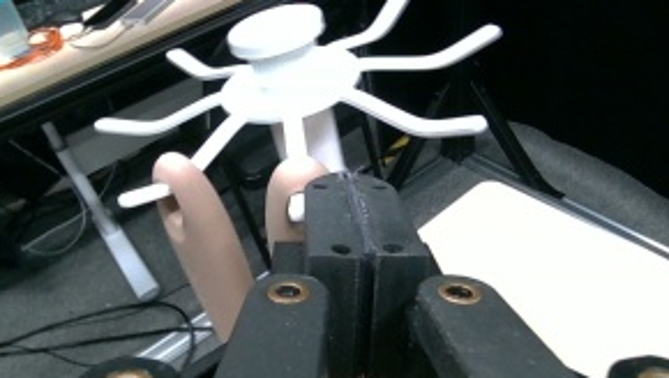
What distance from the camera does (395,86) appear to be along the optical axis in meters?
1.731

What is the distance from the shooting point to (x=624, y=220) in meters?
1.402

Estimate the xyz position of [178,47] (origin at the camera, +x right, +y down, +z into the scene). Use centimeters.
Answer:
(-31.1, -28.1, 99.9)

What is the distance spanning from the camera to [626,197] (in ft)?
4.797

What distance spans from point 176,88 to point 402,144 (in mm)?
825

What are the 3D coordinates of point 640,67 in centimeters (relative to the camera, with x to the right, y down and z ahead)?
(75.0, -29.6, 128.1)

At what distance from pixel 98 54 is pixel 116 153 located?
26.15 inches

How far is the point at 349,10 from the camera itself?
53.41 inches

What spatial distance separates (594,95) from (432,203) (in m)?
0.547

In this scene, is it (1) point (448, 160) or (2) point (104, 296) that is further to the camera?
(1) point (448, 160)

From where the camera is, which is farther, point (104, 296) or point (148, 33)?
point (104, 296)

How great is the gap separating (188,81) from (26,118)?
2.920ft

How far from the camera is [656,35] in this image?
120.9 cm

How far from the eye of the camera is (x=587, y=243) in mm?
619

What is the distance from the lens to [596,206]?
1.458m

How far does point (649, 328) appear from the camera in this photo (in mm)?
520

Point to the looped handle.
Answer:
[204, 243]

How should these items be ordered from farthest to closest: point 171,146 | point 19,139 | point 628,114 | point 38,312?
point 171,146, point 19,139, point 38,312, point 628,114
